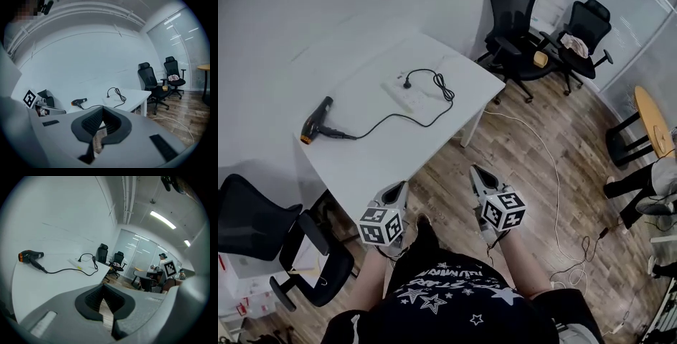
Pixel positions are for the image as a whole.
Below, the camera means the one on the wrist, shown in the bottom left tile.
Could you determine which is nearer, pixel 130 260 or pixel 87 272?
pixel 87 272

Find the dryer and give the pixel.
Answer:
[30, 255]

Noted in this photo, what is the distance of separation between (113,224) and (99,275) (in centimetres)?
232.7

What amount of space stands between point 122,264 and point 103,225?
6.802 ft

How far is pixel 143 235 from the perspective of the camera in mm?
2074

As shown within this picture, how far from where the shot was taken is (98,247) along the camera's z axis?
4.967 ft

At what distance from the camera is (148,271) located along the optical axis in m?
2.130

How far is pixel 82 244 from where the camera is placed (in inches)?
33.02

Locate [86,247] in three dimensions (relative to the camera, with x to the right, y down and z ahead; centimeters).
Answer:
(-37.6, -24.6, 97.3)

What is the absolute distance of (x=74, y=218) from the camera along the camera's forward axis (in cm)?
46.8

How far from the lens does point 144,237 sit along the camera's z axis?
206.1 centimetres

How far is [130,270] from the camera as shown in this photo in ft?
8.020

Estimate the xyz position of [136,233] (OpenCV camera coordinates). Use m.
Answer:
(1.703, -1.357, 2.171)

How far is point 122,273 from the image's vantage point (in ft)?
8.445

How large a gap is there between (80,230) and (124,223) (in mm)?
2620

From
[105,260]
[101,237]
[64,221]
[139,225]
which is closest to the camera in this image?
[64,221]

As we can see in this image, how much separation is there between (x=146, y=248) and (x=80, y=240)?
2970 millimetres

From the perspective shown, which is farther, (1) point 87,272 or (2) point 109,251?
(2) point 109,251
